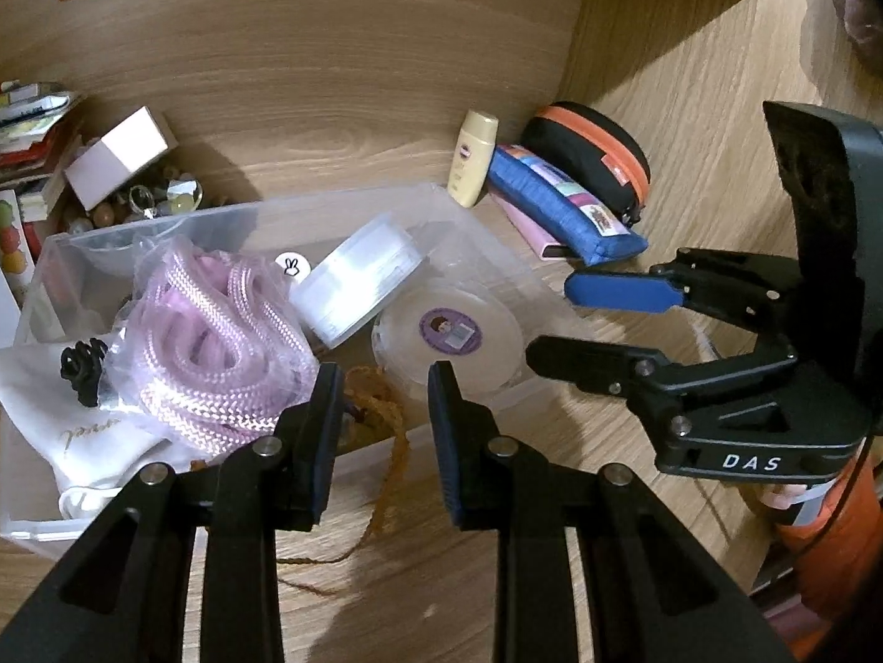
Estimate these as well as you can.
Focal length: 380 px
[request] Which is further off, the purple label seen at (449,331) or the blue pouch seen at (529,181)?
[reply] blue pouch
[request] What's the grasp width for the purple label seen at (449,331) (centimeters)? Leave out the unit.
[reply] 2.9
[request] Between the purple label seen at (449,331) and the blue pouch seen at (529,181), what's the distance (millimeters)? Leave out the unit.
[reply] 236
